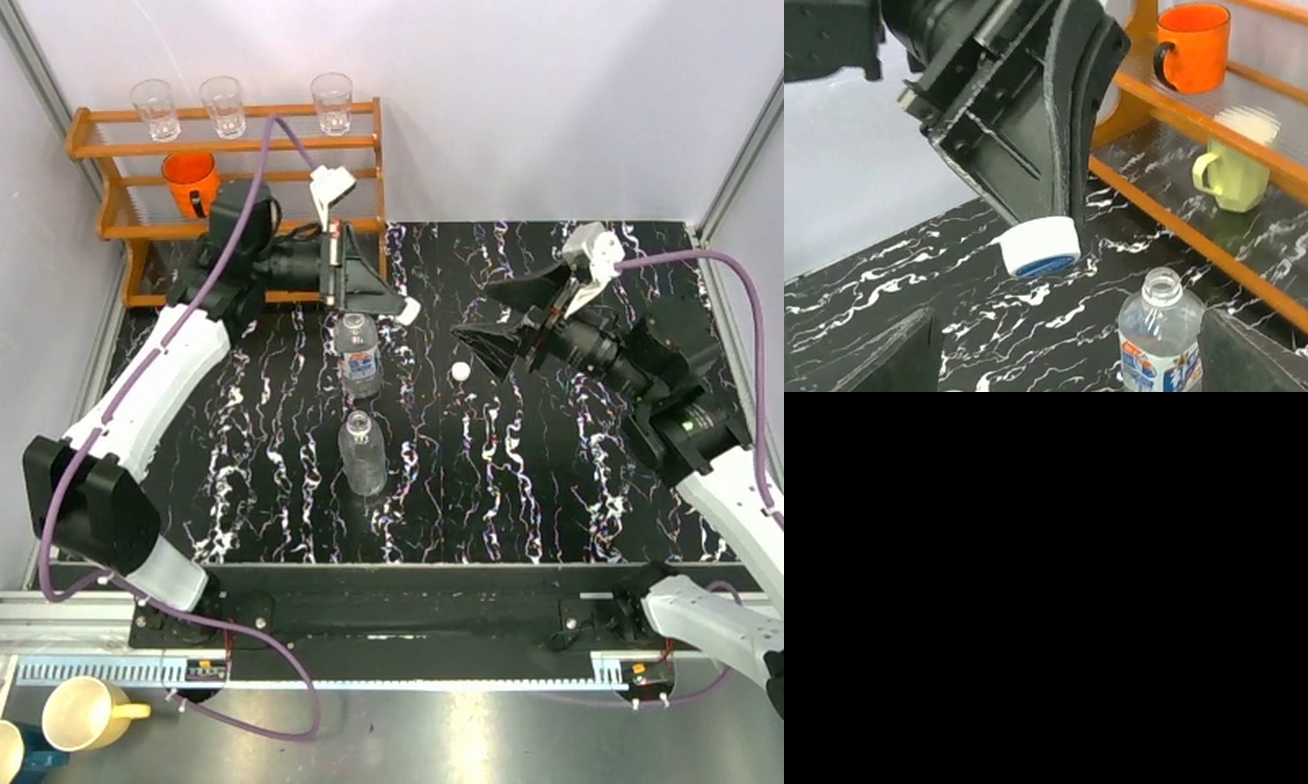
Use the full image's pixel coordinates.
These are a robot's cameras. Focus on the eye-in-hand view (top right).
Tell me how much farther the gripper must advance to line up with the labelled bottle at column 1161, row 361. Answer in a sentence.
Projected onto the approach axis, the distance from the fingertips to the labelled bottle at column 1161, row 361 comes to 13.4 centimetres.
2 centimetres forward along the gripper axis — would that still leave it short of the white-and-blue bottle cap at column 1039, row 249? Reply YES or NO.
YES.
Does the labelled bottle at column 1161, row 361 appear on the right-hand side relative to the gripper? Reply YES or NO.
YES.
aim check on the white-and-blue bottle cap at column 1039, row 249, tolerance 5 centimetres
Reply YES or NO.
YES.
